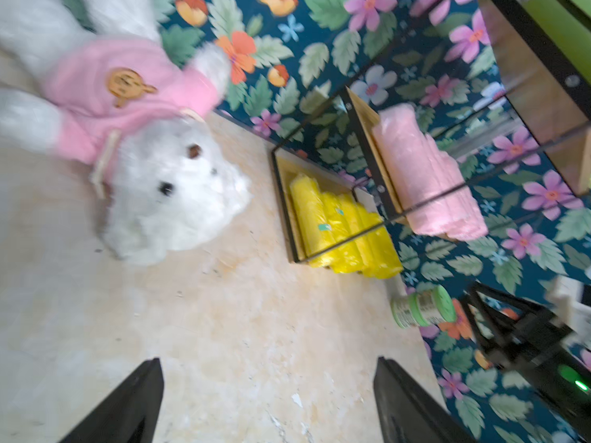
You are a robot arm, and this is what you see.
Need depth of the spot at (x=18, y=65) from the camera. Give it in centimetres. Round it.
Somewhere near 24 centimetres.
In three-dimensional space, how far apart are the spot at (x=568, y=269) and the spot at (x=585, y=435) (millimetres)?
Estimated: 426 millimetres.
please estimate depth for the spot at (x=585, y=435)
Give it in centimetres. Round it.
About 29 centimetres from the camera.
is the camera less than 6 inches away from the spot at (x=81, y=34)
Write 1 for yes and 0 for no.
0
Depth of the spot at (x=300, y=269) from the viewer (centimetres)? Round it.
Its depth is about 44 centimetres.
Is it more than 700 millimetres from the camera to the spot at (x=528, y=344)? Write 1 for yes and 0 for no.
0
